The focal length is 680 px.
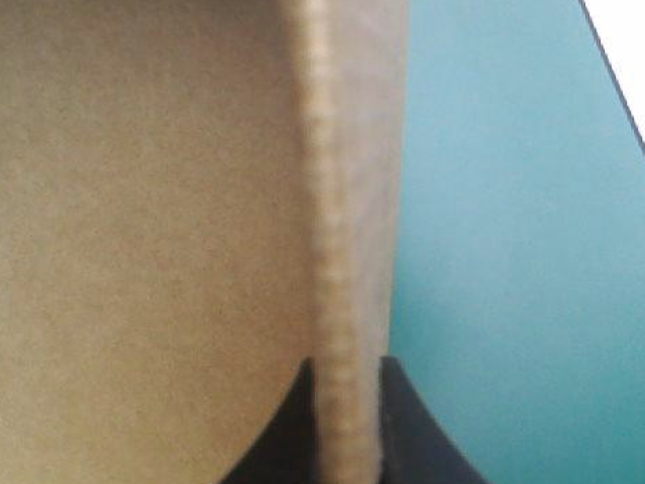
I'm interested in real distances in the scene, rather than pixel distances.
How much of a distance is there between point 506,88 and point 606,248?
80mm

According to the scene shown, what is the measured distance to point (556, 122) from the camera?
0.29m

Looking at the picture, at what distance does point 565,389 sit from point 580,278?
4.7 cm

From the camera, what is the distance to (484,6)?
28.9cm

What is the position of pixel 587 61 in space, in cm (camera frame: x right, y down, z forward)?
(11.3, -7.7, 28.8)

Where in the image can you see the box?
[354, 176]

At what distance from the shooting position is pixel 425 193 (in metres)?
0.29

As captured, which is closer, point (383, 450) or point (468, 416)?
point (383, 450)

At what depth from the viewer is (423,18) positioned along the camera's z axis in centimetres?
29.1

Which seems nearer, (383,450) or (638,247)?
(383,450)

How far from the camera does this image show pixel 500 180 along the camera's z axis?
0.954ft

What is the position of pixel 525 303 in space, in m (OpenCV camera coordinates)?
(0.086, 0.026, 0.289)

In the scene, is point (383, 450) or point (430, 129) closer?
point (383, 450)

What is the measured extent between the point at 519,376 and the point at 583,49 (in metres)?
0.14

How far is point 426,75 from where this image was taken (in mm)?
291

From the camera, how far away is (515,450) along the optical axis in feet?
0.94

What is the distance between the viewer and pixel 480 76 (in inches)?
11.42

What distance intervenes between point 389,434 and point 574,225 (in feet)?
0.73
